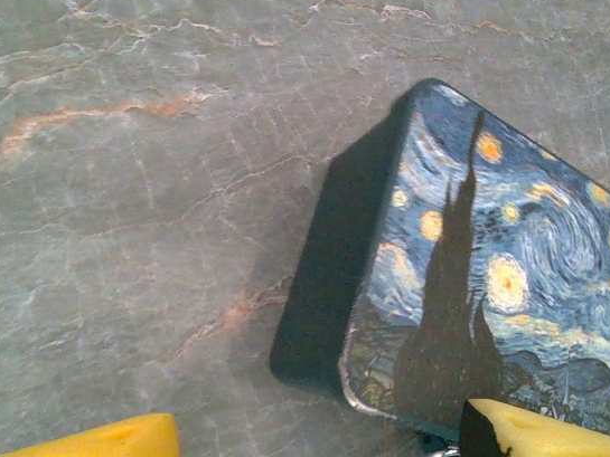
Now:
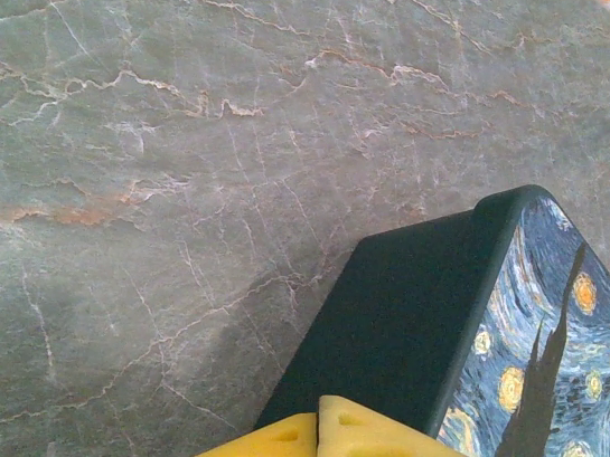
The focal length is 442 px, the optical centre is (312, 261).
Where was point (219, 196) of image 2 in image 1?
[251, 99]
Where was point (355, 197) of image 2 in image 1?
[355, 103]
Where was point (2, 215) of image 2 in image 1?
[118, 107]
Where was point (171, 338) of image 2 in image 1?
[224, 189]
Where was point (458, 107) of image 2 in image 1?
[444, 36]
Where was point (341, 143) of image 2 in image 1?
[342, 64]
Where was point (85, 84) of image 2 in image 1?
[160, 28]
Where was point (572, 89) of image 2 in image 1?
[564, 17]
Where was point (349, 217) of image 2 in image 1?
[351, 117]
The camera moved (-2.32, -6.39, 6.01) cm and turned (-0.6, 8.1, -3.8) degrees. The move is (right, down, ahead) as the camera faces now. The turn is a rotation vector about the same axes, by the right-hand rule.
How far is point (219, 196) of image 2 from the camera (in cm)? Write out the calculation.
Same point in image 1: (251, 99)
Lens distortion: small
Without the rotation = (251, 99) rotated by (0.6, -8.1, 3.8) degrees = (197, 83)
Disparity in y = 83 - 196 = -113 px
Pixels from centre = 83 - 261 = -178 px
Depth = (focal length · move down - pixels from centre · move ahead) / disparity = (442 · (-6.39) - (-178) · 6.01) / (-113) = (-2824.38 - (-1069.78)) / (-113) = -1754.6 / (-113) = 15.5 cm
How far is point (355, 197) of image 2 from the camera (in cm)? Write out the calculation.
Same point in image 1: (355, 103)
Lens distortion: small
Without the rotation = (355, 103) rotated by (0.6, -8.1, 3.8) degrees = (303, 100)
Disparity in y = 100 - 197 = -97 px
Pixels from centre = 100 - 261 = -161 px
Depth = (focal length · move down - pixels from centre · move ahead) / disparity = (442 · (-6.39) - (-161) · 6.01) / (-97) = (-2824.38 - (-967.61)) / (-97) = -1856.77 / (-97) = 19.1 cm
